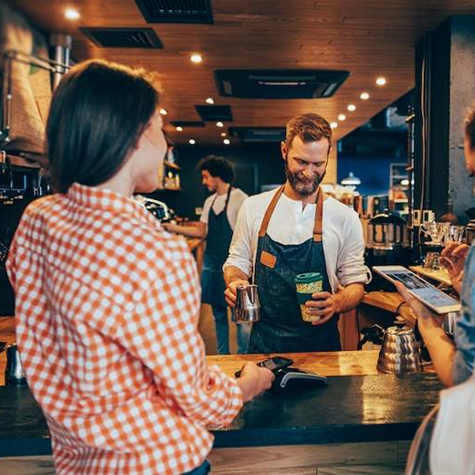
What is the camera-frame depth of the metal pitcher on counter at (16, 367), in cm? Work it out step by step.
Edges: (11, 344), (16, 385)
True size parallel to the image plane ≈ 13.0 cm
Size in the image = √((16 - 11)² + (385 - 344)²) = 41 px
Focal length ≈ 500 px
Distance = focal length · true size / size in the image = 500 · 13.0 / 41 = 158.5 cm
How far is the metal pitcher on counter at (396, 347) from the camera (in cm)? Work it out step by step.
Edges: (398, 326), (398, 374)
True size parallel to the image plane ≈ 16.7 cm
Size in the image = 374 - 326 = 48 px
Distance = focal length · true size / size in the image = 500 · 16.7 / 48 = 174.0 cm
